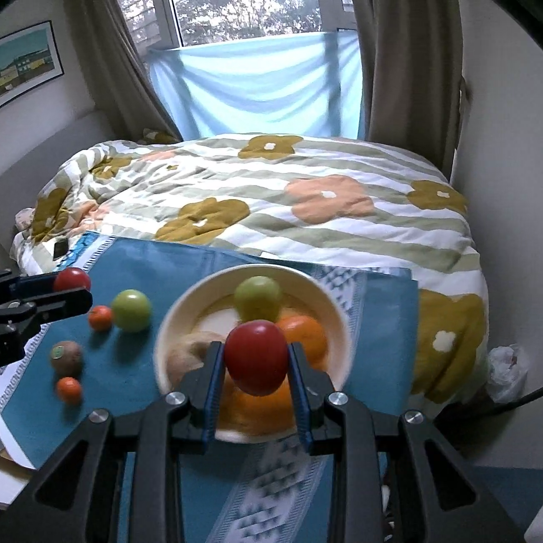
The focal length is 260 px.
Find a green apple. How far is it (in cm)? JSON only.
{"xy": [258, 296], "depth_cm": 25.8}
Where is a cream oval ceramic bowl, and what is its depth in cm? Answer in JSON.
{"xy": [189, 310], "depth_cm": 29.3}
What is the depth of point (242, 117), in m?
1.31
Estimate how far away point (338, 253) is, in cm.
59.8
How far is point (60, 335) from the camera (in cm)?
32.4
